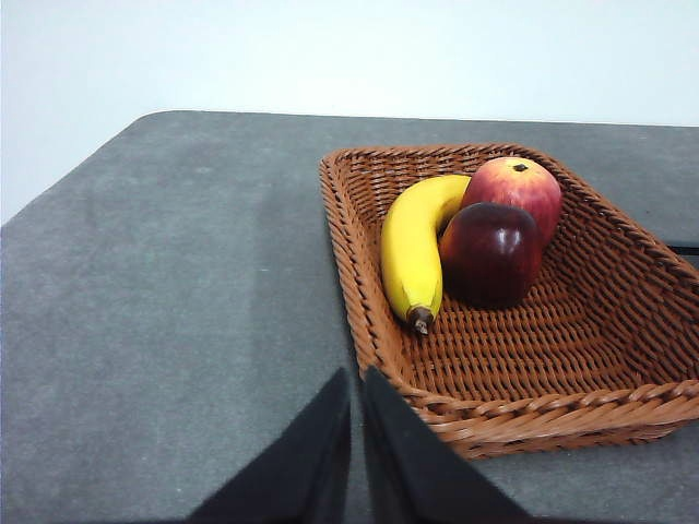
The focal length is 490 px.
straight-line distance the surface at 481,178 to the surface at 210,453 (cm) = 25.4
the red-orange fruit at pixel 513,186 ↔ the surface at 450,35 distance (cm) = 43.2
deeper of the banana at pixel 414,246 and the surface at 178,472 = banana at pixel 414,246
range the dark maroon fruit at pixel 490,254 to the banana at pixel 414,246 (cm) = 5.0
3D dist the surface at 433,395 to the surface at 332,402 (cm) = 11.1
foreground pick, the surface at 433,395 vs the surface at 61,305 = surface at 433,395
